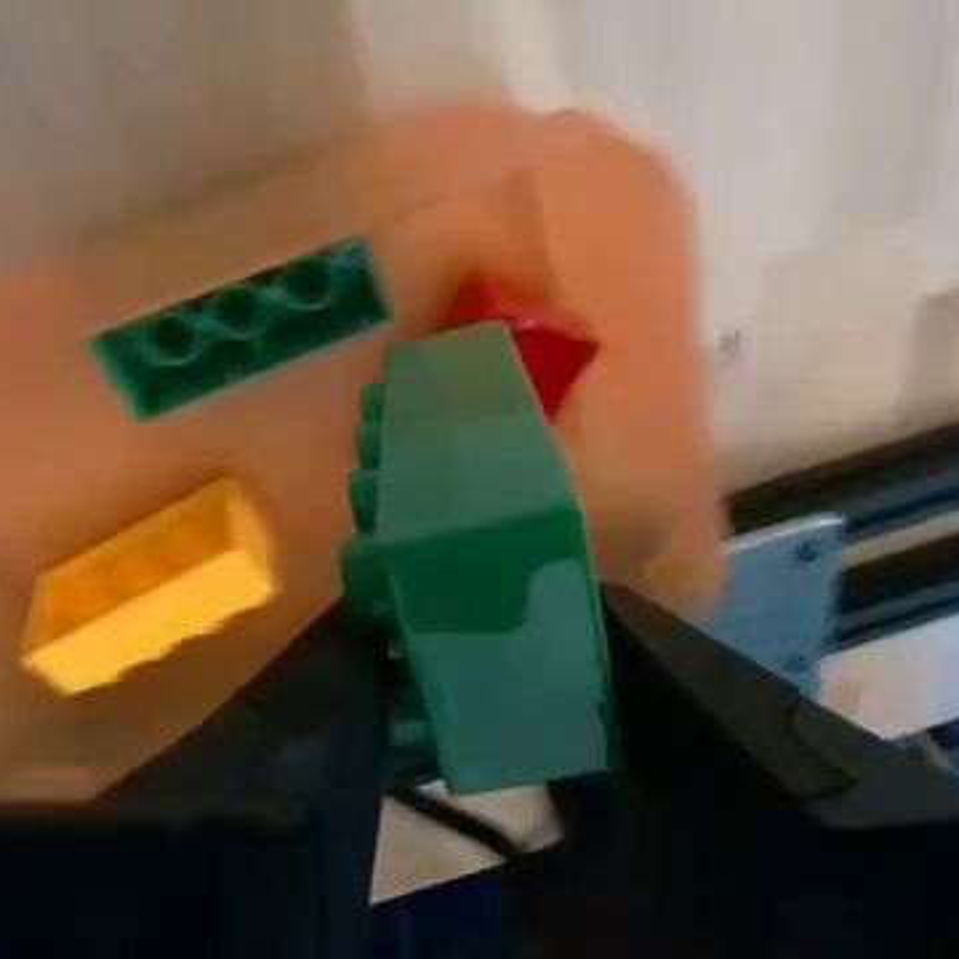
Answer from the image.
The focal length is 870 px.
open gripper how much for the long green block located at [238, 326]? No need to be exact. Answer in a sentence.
Edge to edge, the long green block located at [238, 326] spans 2 cm.
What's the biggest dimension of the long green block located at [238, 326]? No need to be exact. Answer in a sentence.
Measured end to end, the long green block located at [238, 326] is approximately 6 cm.
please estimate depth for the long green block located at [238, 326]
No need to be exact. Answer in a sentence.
The depth of the long green block located at [238, 326] is 19 cm.
